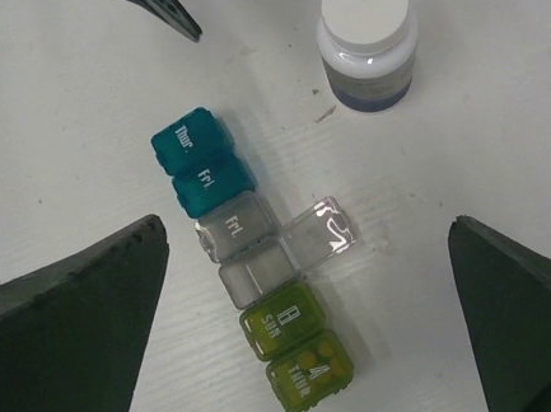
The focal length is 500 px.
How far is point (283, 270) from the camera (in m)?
0.267
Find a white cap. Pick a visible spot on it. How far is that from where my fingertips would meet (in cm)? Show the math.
Where the fingertips would meet: pixel (308, 227), depth ~ 14.9 cm
White cap: pixel (364, 6), depth ~ 21.8 cm
Ahead = object depth - fingertip depth = 21.8 - 14.9 = 6.9 cm
Right of the fingertips ~ 2.4 cm
Down from the fingertips ~ -8.9 cm
Total distance = sqrt(ahead**2 + right**2 + down**2) = sqrt(6.9**2 + 2.4**2 + (-8.9)**2) = 11.5 cm
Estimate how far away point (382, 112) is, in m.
0.297
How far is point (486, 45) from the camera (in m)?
0.296
